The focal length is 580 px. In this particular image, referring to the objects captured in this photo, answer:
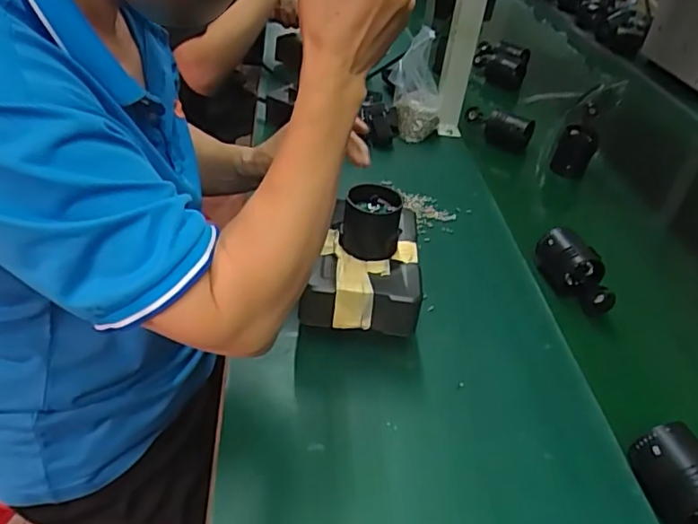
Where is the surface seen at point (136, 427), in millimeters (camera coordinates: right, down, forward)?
(-228, 178, 627)

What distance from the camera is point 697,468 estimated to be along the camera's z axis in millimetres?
456

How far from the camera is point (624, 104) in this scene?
1711 mm

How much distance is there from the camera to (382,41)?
16.73 inches

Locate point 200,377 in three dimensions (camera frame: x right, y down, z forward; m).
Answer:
(-0.170, 0.132, 0.669)

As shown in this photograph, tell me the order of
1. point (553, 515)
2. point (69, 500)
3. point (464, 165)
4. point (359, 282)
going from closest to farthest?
point (553, 515) → point (359, 282) → point (69, 500) → point (464, 165)

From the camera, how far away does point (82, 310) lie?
420 mm

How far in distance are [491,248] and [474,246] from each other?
0.073 ft

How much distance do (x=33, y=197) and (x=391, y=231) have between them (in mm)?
314

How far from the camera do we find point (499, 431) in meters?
0.523

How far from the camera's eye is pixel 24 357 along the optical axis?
0.540m

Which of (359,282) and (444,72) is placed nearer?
(359,282)

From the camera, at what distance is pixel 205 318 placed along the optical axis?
0.432 meters

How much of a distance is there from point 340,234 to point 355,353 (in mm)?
118

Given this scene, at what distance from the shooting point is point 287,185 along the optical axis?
17.33 inches

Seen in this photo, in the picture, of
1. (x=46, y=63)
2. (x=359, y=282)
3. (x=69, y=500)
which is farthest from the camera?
(x=69, y=500)

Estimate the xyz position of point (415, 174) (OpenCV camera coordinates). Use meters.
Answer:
(0.101, -0.132, 0.885)

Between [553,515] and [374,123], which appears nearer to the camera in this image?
[553,515]

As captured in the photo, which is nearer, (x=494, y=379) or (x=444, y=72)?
(x=494, y=379)

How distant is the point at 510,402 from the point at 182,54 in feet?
2.717

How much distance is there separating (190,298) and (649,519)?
39.6 centimetres

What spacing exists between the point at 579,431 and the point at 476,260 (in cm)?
26.5

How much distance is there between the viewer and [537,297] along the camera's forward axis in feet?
2.251
